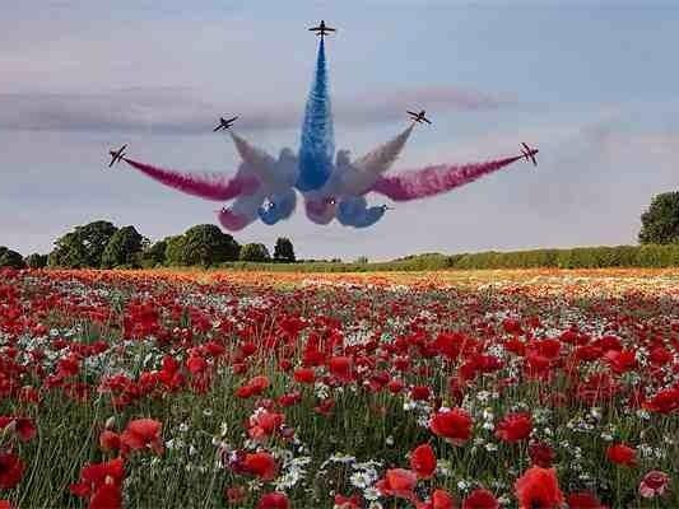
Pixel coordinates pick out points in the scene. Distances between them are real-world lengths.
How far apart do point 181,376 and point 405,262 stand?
133 ft

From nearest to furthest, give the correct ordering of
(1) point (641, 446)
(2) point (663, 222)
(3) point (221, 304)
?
(1) point (641, 446) → (3) point (221, 304) → (2) point (663, 222)

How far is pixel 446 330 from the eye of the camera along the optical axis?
8965 mm

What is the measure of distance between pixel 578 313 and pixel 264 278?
1310 centimetres

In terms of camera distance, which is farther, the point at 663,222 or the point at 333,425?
the point at 663,222

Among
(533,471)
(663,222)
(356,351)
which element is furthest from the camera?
(663,222)

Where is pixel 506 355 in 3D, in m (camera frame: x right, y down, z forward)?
(1.32, 0.80, 7.13)

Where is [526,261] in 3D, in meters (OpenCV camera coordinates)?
(8.95, 0.34, 43.16)

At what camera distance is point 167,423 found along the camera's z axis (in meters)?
4.74

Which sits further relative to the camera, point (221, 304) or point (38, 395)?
point (221, 304)

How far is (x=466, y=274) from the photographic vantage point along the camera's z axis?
102 ft

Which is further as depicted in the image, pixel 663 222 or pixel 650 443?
pixel 663 222

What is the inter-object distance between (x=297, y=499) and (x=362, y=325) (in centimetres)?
468

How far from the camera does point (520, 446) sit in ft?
15.0

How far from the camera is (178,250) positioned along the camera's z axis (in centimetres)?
3656

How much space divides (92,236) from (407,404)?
36495 mm

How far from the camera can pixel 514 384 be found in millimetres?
6248

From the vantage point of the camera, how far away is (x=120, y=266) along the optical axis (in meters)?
36.8

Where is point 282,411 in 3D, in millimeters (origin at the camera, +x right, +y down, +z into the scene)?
(-330, 904, 5176)

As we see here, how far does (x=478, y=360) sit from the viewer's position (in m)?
4.58

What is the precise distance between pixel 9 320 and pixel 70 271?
1700cm

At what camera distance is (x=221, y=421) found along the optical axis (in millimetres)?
5067

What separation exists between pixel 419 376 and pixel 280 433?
253cm
